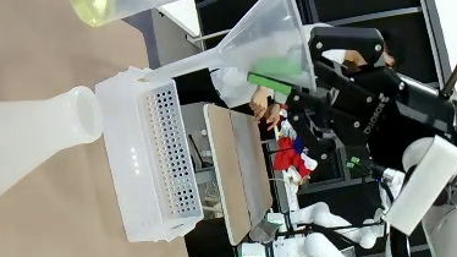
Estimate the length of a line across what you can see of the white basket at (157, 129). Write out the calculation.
True size ≈ 28.3 cm
Edges: (130, 69), (167, 240)
Size in the image = √((167 − 130)² + (240 − 69)²) = 175 px
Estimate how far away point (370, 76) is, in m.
0.354
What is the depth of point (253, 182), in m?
2.358
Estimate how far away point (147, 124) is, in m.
0.856
